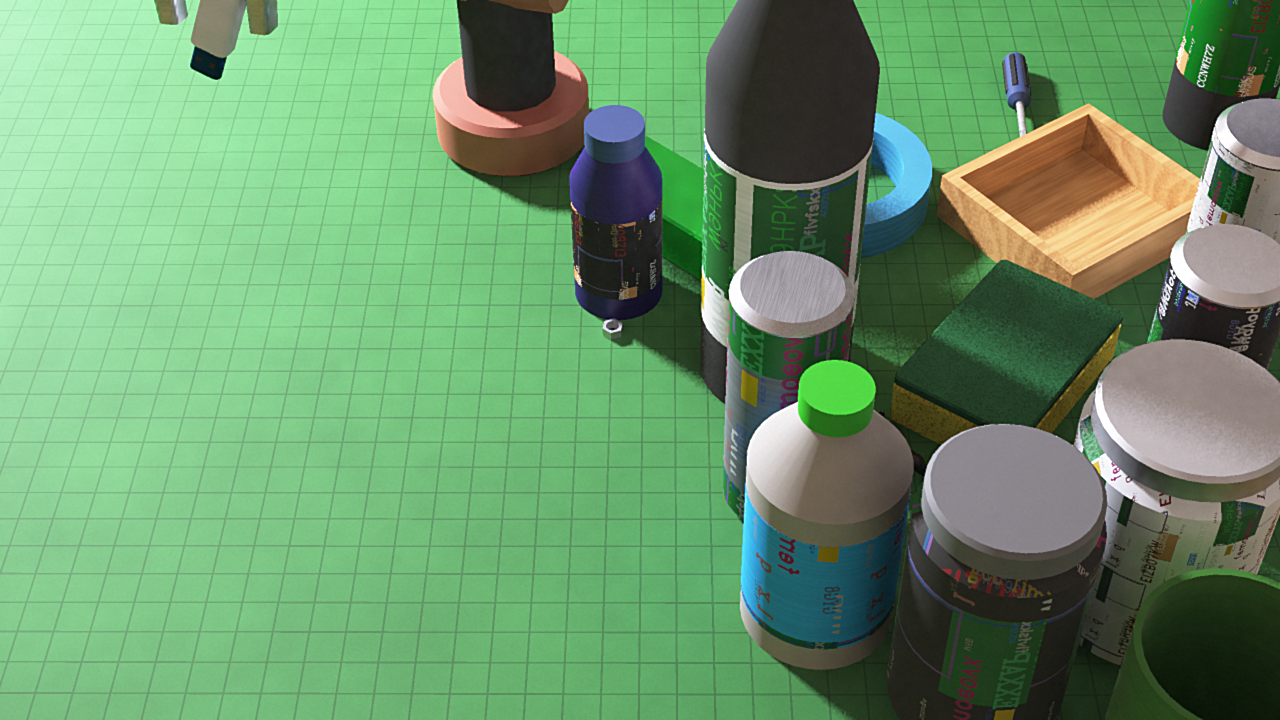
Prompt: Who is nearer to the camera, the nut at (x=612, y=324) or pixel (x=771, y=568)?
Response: Pixel (x=771, y=568).

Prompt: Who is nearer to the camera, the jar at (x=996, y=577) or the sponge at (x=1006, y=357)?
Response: The jar.

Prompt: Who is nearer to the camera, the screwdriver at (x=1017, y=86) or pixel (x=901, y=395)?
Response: Pixel (x=901, y=395).

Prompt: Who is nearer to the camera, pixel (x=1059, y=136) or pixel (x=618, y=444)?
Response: Pixel (x=618, y=444).

